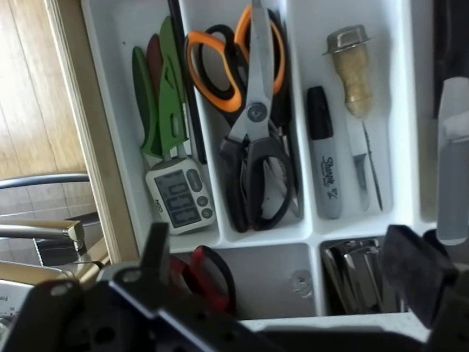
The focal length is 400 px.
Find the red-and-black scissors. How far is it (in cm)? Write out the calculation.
Location: (251, 104)
Endpoints: (228, 26), (283, 217)
Apparent span = √((283 − 228)² + (217 − 26)²) = 199 px
Physical span ≈ 20.0 cm
Distance from the camera = focal length × physical span ÷ apparent span = 400 × 20.0 ÷ 199 = 40.2 cm
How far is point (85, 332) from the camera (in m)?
0.110
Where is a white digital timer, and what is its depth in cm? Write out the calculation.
Location: (184, 205)
Endpoints: (167, 161), (193, 229)
Apparent span = √((193 − 167)² + (229 − 161)²) = 73 px
Physical span ≈ 8.3 cm
Distance from the camera = focal length × physical span ÷ apparent span = 400 × 8.3 ÷ 73 = 45.5 cm
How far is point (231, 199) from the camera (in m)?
0.424
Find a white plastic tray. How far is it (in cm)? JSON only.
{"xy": [123, 20], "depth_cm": 44.0}
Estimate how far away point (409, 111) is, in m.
0.364
